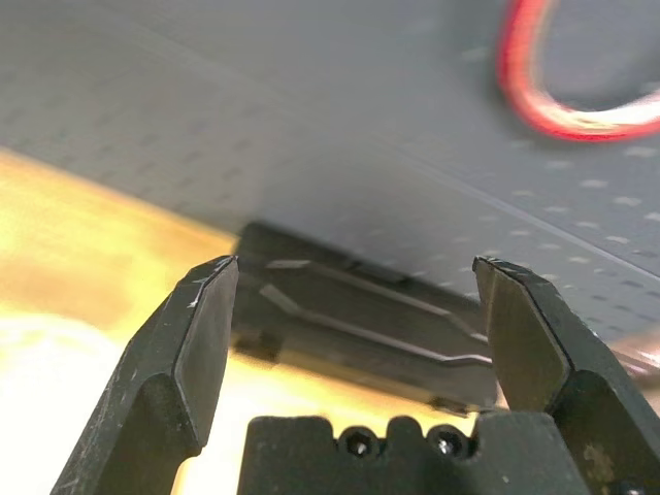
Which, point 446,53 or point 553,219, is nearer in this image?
point 446,53

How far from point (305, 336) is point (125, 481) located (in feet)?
0.58

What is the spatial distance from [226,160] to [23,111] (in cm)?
11.3

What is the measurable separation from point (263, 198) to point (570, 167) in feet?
0.56

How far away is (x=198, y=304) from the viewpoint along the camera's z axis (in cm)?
9.3

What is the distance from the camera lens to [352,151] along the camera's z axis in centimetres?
21.7

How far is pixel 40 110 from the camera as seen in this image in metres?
0.22

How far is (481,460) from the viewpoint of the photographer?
56mm

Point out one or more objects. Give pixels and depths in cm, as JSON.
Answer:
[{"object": "black box", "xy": [362, 330], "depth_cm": 25.6}]

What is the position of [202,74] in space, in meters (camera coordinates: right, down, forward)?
(-0.058, -0.081, 0.192)

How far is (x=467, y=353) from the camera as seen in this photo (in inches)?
10.92

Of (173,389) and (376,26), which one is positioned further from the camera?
(376,26)

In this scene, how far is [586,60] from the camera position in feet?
0.54

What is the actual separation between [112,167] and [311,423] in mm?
237

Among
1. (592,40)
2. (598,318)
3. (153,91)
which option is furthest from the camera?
(598,318)

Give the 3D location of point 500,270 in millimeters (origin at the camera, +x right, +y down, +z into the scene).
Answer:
(47, 7, 110)

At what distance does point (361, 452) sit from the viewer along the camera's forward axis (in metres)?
0.06

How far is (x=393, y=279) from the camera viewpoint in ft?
0.94
